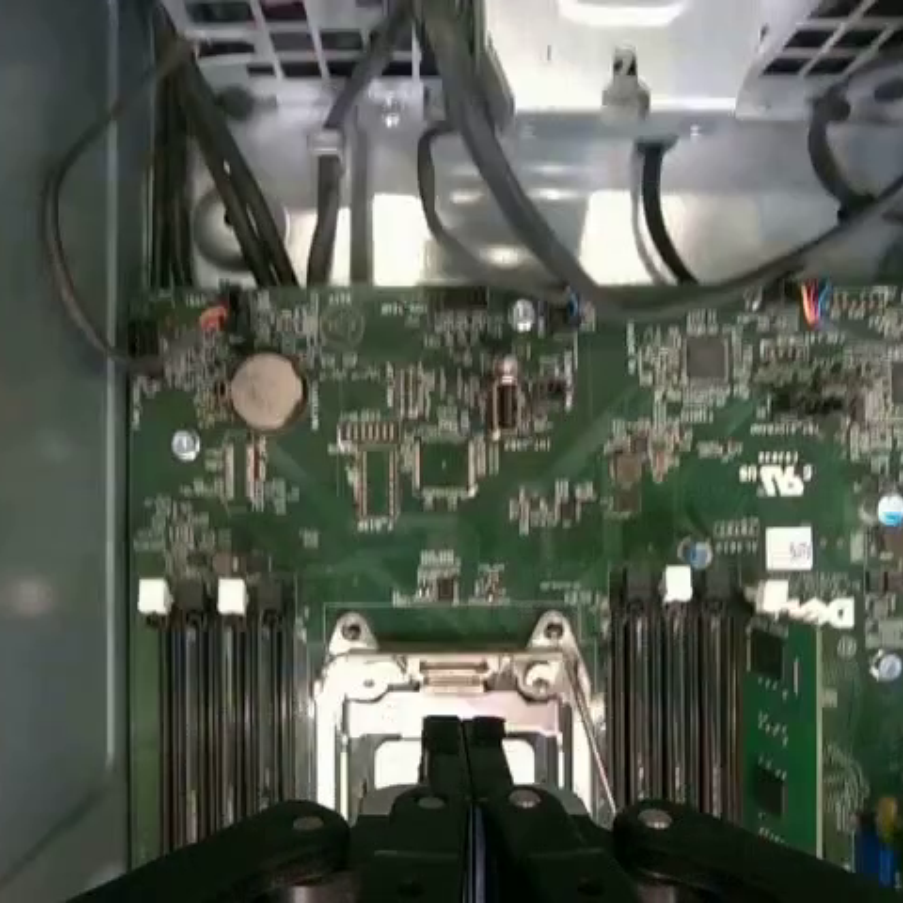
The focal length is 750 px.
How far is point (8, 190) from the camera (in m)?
0.15
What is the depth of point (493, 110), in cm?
13.8
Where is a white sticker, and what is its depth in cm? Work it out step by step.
Position in the image: (789, 544)
Edge pixels: (764, 548), (813, 548)
Size in pixels = 813 − 764 = 49 px
True size ≈ 1.4 cm
Distance = focal length × true size / size in pixels = 750 × 1.4 / 49 = 21.4 cm
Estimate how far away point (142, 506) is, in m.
0.21
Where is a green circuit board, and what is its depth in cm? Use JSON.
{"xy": [450, 465], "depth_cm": 20.9}
